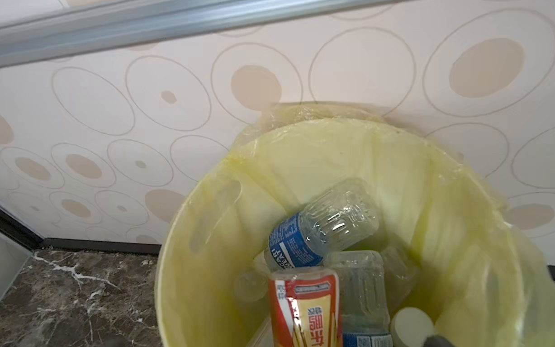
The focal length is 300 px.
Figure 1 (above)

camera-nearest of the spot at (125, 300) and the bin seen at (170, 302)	bin seen at (170, 302)
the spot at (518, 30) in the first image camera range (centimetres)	26
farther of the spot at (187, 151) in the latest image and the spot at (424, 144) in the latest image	spot at (187, 151) in the latest image
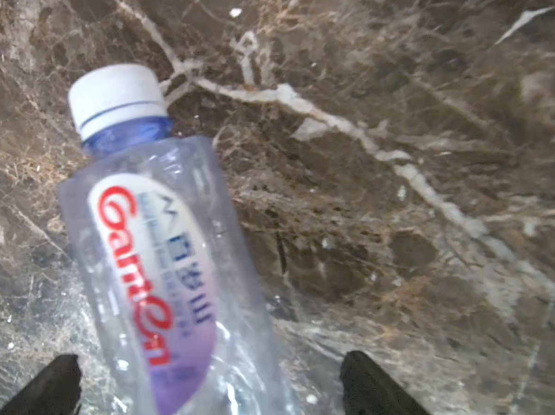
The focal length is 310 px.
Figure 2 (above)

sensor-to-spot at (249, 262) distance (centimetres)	14
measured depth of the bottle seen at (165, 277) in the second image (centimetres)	8
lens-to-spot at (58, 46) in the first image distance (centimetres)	30
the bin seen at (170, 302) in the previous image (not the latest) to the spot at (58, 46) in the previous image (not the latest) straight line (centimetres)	26
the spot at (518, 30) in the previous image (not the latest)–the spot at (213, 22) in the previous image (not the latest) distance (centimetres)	25
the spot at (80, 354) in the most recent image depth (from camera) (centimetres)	14
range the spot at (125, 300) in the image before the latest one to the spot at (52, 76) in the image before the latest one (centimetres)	39
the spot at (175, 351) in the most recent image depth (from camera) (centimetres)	8
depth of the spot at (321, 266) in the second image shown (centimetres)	14
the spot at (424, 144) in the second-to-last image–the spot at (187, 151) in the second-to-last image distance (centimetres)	31
